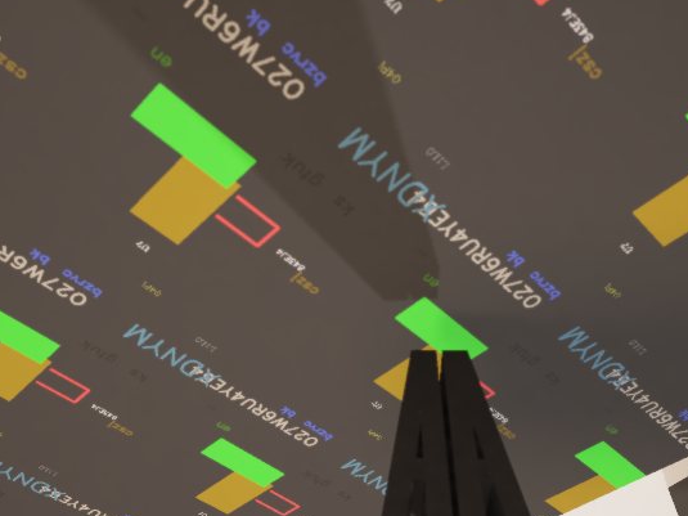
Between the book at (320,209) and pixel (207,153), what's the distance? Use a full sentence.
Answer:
The real-world distance between the book at (320,209) and pixel (207,153) is approximately 2 centimeters.
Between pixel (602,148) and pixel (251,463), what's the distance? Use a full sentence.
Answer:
The real-world distance between pixel (602,148) and pixel (251,463) is approximately 9 centimeters.
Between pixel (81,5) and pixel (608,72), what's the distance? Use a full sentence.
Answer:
The real-world distance between pixel (81,5) and pixel (608,72) is approximately 7 centimeters.
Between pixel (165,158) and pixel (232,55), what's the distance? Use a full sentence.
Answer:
The real-world distance between pixel (165,158) and pixel (232,55) is approximately 2 centimeters.
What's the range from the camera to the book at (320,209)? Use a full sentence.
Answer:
The estimated depth of the book at (320,209) from the camera is 11 centimeters.
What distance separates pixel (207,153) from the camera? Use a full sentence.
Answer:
Looking through the camera, pixel (207,153) is about 11 centimeters away.
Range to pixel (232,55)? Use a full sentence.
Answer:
Pixel (232,55) appears at a camera distance of 10 centimeters.
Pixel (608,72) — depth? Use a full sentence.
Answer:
Pixel (608,72) appears at a camera distance of 10 centimeters.
